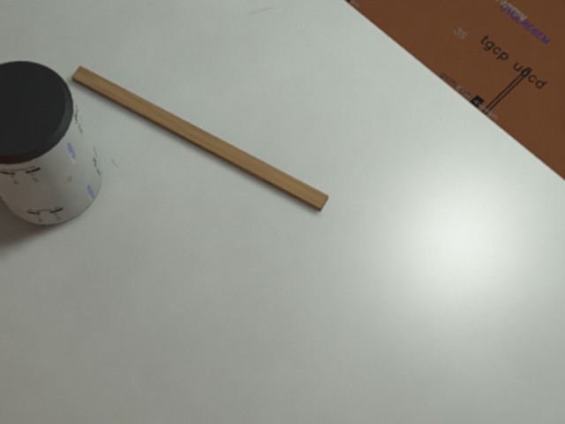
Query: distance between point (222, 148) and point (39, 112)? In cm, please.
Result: Approx. 15.2 cm
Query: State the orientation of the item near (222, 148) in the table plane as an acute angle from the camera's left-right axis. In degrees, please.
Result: Approx. 30 degrees
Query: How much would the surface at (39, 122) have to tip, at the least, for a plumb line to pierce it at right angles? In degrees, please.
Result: Approx. 0 degrees
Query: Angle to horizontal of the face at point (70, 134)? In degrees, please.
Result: Approx. 89 degrees
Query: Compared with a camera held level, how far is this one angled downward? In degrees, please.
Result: Approx. 68 degrees
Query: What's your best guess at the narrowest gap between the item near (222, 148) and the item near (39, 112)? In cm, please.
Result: Approx. 4.0 cm
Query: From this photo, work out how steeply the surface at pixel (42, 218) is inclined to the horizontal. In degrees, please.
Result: Approx. 90 degrees
